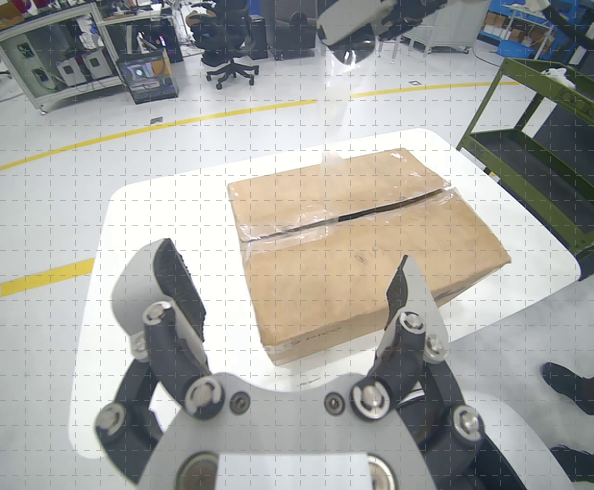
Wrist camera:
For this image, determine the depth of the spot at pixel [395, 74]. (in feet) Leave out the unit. 8.9
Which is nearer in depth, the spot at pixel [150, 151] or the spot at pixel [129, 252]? spot at pixel [129, 252]
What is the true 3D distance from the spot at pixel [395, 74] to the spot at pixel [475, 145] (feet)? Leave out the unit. 8.3
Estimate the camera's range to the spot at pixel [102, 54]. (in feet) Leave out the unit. 7.3
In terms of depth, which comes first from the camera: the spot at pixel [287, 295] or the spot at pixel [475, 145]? spot at pixel [287, 295]
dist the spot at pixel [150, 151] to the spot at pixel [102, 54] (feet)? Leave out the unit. 5.5
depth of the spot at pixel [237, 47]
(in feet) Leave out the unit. 7.6
